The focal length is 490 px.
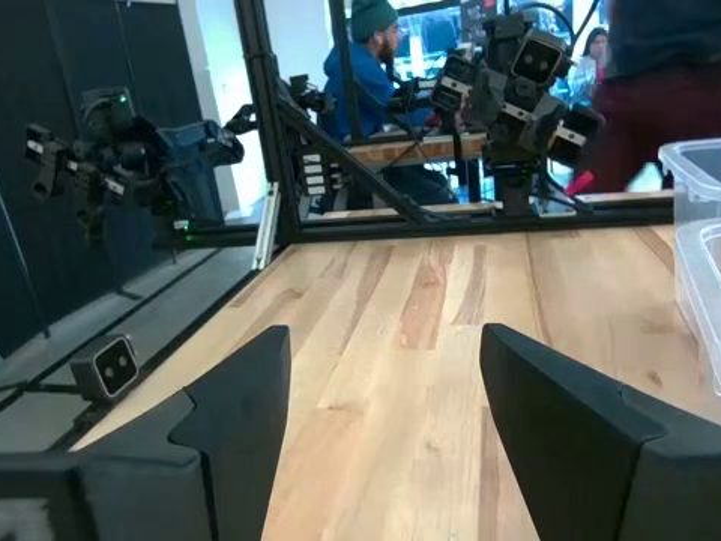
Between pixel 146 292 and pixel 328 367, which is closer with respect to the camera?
pixel 328 367

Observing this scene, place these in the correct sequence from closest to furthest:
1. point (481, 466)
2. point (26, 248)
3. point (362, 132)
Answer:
1. point (481, 466)
2. point (362, 132)
3. point (26, 248)

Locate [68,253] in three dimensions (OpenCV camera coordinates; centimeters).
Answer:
(-169.3, -10.0, 277.0)

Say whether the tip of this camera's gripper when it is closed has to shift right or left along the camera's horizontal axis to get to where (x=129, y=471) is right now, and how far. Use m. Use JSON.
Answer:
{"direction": "left", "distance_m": 0.029}

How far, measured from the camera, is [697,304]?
192mm

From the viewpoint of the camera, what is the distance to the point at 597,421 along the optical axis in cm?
6.5

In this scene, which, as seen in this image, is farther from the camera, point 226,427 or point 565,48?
point 565,48

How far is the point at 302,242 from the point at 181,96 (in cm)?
332.2

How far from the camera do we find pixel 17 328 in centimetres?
246.6

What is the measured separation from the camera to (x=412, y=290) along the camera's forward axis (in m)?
0.593

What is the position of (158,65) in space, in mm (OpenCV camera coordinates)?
(-1449, -1469, 3442)

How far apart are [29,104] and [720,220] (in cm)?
316.3

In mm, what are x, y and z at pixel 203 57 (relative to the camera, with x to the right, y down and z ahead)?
(-1154, -1560, 3537)

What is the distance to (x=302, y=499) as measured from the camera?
1.027 feet

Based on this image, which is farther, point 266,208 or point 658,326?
point 266,208

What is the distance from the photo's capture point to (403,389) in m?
0.410

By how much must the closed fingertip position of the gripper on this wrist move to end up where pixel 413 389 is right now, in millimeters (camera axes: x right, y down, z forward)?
(36, 81, 299)

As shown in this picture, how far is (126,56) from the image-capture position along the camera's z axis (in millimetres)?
3181

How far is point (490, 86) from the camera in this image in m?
0.523

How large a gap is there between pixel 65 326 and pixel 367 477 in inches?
115.84

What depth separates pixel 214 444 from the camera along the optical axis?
0.062 metres

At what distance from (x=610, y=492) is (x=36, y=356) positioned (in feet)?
10.243

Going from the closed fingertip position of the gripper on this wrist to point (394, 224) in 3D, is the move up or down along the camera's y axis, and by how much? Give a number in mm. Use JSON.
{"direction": "up", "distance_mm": 94}

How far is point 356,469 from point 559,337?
9.23 inches

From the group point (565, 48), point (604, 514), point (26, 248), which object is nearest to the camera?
point (604, 514)

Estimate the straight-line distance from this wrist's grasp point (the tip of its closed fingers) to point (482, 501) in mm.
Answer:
232
